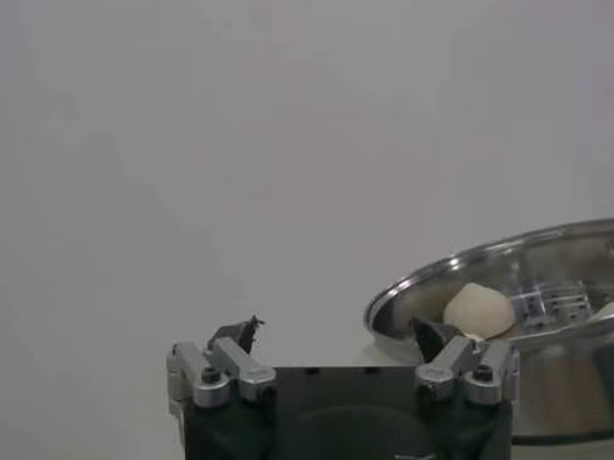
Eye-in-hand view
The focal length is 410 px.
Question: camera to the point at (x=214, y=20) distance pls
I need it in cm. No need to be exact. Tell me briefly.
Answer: About 61 cm from the camera.

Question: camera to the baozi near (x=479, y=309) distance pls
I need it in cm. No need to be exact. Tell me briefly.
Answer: About 43 cm from the camera.

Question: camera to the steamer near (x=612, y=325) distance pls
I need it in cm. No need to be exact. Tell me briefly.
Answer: About 26 cm from the camera.

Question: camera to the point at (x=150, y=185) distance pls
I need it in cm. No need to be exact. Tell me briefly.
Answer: About 61 cm from the camera.

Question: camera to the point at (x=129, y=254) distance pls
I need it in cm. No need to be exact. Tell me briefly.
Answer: About 62 cm from the camera.

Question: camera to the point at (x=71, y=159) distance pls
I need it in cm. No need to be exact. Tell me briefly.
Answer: About 60 cm from the camera.

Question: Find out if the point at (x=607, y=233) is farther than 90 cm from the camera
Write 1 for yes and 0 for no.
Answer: 0

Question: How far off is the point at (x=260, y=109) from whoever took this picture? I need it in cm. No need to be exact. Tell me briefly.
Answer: Somewhere near 63 cm.

